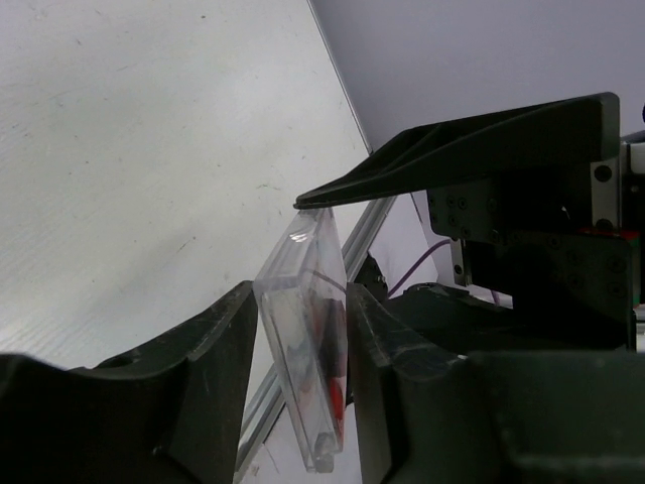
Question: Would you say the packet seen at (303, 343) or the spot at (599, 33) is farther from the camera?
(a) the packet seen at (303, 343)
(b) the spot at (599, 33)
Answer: b

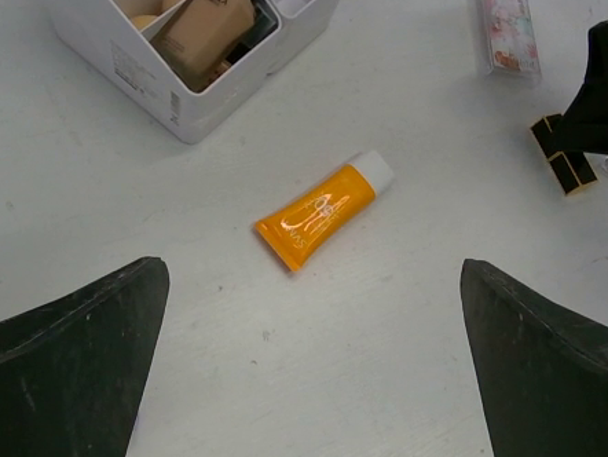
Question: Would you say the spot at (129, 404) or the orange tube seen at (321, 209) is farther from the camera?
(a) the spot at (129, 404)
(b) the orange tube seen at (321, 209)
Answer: b

